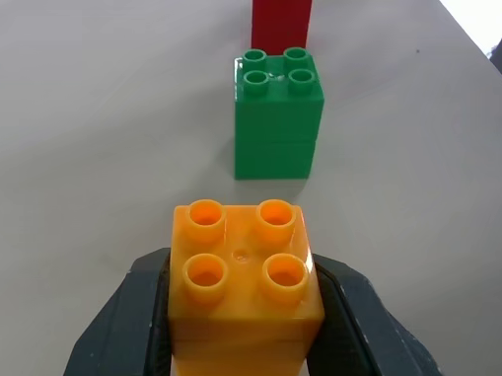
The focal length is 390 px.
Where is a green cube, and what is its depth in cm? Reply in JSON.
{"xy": [279, 98], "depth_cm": 14.5}
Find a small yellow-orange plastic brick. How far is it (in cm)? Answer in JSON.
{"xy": [246, 311], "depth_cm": 7.6}
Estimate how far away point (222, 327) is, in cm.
7.7
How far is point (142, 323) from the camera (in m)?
0.067
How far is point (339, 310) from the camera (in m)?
0.072
